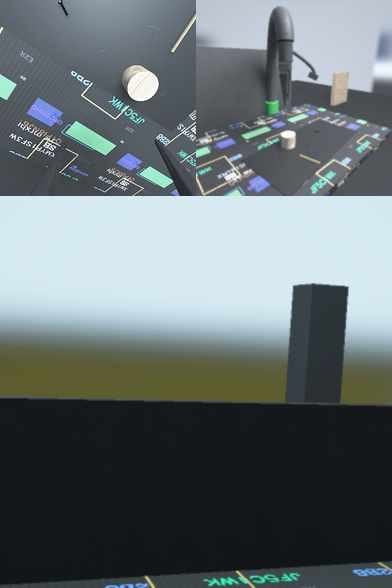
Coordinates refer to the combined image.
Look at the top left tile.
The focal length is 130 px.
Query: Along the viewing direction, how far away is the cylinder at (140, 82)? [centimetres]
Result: 21.4 cm
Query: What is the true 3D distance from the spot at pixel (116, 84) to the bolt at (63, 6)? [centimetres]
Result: 15.5 cm
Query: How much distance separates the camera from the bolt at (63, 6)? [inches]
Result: 7.9 in
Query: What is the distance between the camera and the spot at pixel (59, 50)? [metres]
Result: 0.231 m
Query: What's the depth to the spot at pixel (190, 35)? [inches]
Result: 9.0 in
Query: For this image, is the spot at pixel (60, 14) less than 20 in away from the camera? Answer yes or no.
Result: yes
